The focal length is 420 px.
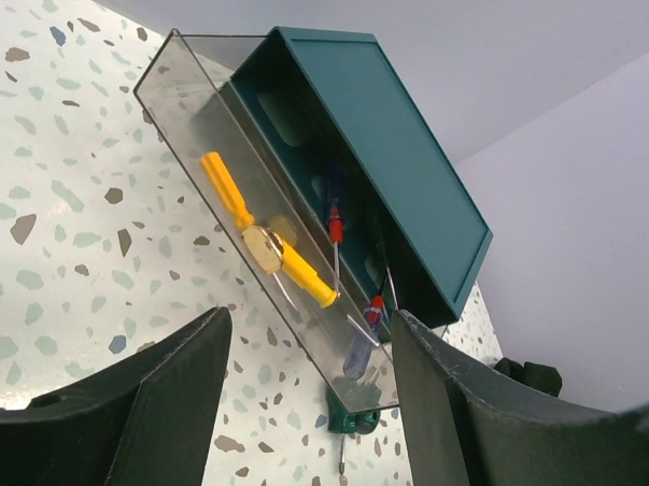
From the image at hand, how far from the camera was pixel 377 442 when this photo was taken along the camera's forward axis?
49.0cm

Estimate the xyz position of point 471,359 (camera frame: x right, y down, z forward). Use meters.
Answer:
(0.035, 0.028, 0.098)

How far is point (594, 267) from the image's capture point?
810 mm

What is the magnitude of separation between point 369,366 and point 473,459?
26.5 cm

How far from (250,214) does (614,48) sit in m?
0.81

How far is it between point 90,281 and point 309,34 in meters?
0.31

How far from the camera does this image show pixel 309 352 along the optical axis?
354mm

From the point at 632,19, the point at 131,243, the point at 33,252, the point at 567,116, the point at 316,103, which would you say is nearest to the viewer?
the point at 33,252

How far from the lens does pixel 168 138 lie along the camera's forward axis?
0.34 metres

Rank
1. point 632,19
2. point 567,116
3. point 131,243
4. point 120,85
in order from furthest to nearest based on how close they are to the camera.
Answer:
point 567,116, point 632,19, point 120,85, point 131,243

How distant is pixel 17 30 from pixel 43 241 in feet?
0.68

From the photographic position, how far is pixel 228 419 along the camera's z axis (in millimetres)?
370

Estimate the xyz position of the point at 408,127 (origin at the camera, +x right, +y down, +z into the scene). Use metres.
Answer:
(0.106, -0.145, 0.526)

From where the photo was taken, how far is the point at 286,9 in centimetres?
54.8

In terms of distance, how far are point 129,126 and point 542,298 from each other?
0.82m

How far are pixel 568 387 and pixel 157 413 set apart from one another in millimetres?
928

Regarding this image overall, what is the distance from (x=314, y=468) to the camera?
0.41 m

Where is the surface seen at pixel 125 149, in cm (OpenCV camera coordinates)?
(-19.3, -9.0, 40.9)

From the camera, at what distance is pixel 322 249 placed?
44.7 centimetres

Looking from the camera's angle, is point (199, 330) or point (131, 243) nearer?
point (199, 330)

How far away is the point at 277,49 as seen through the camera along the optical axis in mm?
415
